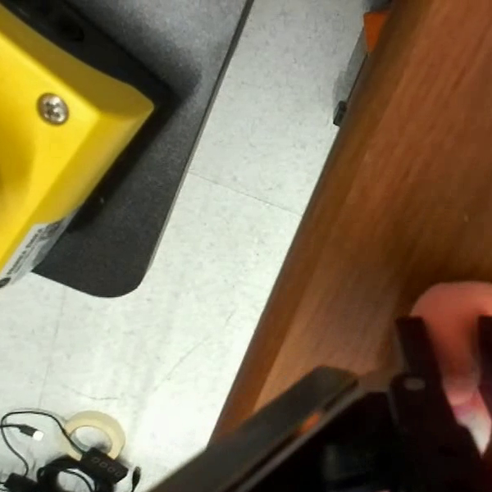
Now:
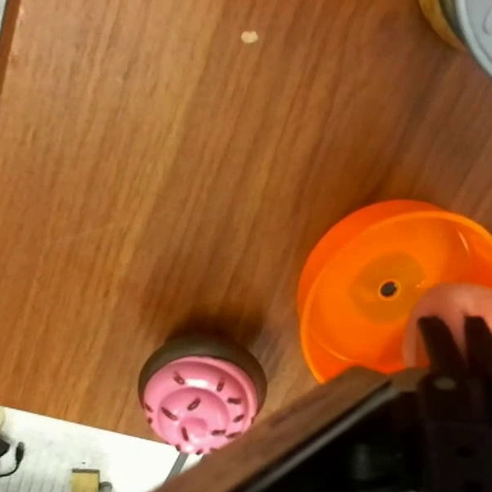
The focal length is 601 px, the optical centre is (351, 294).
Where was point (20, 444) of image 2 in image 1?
[137, 468]
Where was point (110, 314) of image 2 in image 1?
hidden
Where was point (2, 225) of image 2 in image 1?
[299, 371]
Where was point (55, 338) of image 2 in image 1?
hidden
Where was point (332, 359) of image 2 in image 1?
out of view
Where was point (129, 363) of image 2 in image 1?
out of view
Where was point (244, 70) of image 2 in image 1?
out of view
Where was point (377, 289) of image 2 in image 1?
out of view
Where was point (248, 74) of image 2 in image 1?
out of view
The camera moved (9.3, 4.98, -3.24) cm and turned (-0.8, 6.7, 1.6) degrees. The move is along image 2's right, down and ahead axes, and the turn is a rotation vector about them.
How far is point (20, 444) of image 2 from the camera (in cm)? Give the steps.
Same point in image 1: (137, 468)
Lens distortion: small
With the camera's turn undone = (137, 468) rotated by (0.8, -6.7, -1.6) degrees = (60, 475)
Parallax in x = 60 - 20 = 40 px
Pixels from centre = 60 - 351 = -291 px
Depth = (focal length · move right - pixels from centre · move ahead) / parallax = (601 · 9.3 - (-291) · (-3.24)) / 40 = (5589.3 - 942.84) / 40 = 4646.46 / 40 = 116.2 cm
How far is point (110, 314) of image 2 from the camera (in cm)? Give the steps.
Same point in image 1: hidden, so can't triangulate
Estimated depth ≈ 25.1 cm
